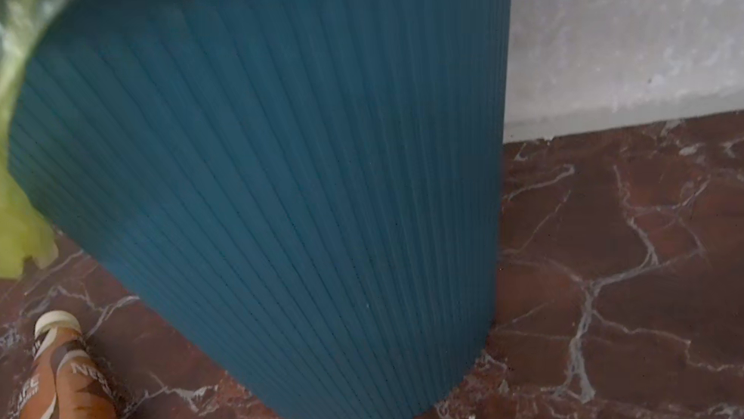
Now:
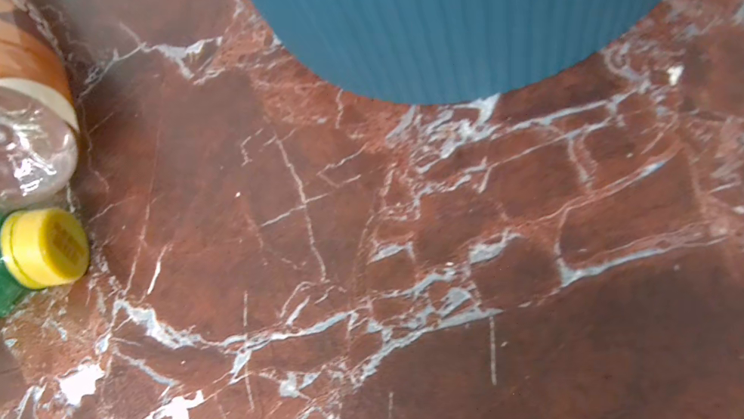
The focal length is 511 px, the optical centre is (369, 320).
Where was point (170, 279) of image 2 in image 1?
out of view
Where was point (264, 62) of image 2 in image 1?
[244, 403]
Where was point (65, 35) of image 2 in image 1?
[112, 379]
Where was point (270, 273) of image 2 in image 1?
out of view
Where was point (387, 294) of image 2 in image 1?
out of view
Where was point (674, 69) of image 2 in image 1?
[471, 417]
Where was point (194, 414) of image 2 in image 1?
out of view
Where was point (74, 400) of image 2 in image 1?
out of view
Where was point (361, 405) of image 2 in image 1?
out of view
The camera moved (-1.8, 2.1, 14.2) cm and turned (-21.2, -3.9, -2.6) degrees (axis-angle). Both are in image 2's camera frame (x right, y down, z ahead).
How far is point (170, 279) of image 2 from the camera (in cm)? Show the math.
Same point in image 1: out of view, so can't triangulate
Estimated depth ≈ 21.5 cm
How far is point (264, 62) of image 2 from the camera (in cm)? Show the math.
Same point in image 1: (244, 403)
Lens distortion: small, but non-square pixels can throw off triangulation
Estimated depth ≈ 22.6 cm
